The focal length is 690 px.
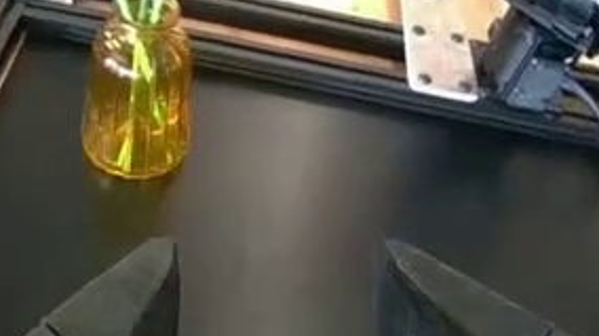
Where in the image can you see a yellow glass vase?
(138, 89)

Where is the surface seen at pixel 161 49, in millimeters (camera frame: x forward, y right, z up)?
(360, -75, 63)

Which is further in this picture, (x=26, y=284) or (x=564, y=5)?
(x=564, y=5)

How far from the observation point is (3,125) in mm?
417

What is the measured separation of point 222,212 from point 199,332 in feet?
0.266

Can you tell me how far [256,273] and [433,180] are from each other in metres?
0.148

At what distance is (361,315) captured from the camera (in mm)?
393

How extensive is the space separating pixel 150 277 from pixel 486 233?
392mm

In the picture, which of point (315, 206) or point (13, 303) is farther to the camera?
point (315, 206)

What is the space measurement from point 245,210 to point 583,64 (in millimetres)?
302

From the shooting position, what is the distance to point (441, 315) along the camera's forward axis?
82 mm

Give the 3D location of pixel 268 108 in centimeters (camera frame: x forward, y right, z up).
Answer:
(48.1, -2.3, 4.2)

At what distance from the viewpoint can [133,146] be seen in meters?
0.395

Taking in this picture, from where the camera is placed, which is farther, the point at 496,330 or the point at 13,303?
the point at 13,303

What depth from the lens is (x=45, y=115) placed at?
0.430 metres

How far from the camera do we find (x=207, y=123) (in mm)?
459

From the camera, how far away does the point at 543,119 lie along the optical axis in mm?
516

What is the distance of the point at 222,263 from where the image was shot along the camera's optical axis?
1.289 ft
